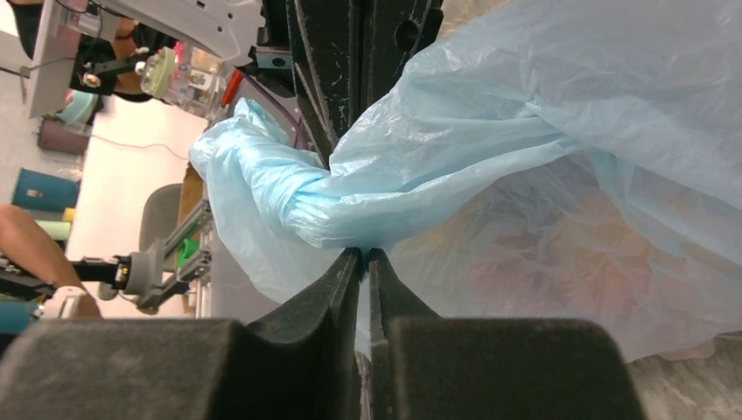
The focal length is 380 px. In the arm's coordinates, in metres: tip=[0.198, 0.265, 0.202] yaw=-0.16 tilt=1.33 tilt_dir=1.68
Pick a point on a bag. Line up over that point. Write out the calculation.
Bag: pixel (470, 159)
Where the gripper would land: (363, 255)
Error right in the picture ≈ 0.052 m
Error up in the picture ≈ 0.023 m
Picture right, in the arm's axes = (cos(yaw), sin(yaw)) = (cos(-0.16), sin(-0.16)) = (0.987, -0.159)
Picture up, in the arm's axes = (-sin(yaw), cos(yaw)) = (0.159, 0.987)
Move = error right × picture right + error up × picture up = 0.052 × (0.987, -0.159) + 0.023 × (0.159, 0.987) = (0.055, 0.014) m
Target = tip + move = (0.198, 0.265) + (0.055, 0.014) = (0.253, 0.279) m
Distance to move = √(0.055² + 0.014²) = 0.057 m
Lined up already (within 0.02 m)? 0.057 ≥ 0.02, so no
